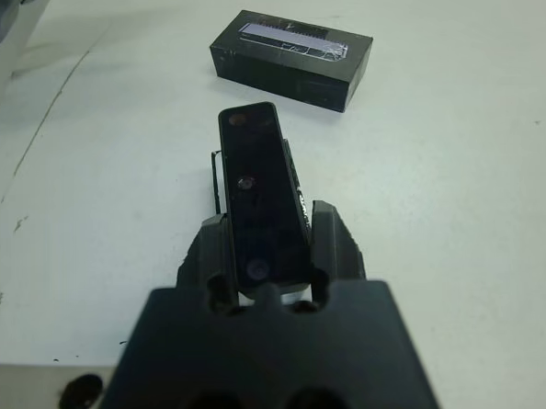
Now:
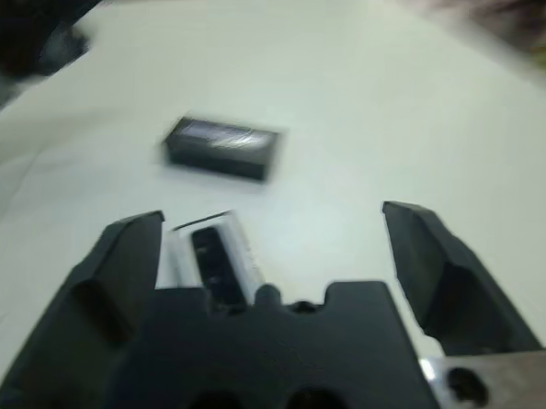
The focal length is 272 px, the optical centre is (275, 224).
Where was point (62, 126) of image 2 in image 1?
[113, 24]
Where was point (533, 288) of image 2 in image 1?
out of view
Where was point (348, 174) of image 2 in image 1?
[465, 107]
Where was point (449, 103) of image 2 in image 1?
out of view
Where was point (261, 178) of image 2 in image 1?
[336, 102]
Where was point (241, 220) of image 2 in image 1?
[300, 156]
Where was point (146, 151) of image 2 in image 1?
[198, 57]
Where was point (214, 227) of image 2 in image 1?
hidden
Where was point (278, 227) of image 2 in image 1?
[349, 172]
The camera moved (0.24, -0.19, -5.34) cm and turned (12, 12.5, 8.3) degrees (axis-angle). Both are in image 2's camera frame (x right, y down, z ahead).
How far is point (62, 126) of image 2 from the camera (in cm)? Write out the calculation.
In image 1: (113, 24)
Lens distortion: small
Corrected for the turn = (113, 24) rotated by (-12, -12.5, -8.3) degrees = (21, 105)
Parallax in x = 21 - 62 = -41 px
Pixels from centre = 21 - 275 = -254 px
Depth = (focal length * move right - pixels from centre * move ahead) / parallax = (272 * 0.24 - (-254) * (-5.34)) / (-41) = (65.28 - 1356.36) / (-41) = -1291.08 / (-41) = 31.5 cm
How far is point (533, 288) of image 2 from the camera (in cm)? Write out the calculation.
In image 1: out of view, so can't triangulate
Depth by eye ≈ 22.3 cm
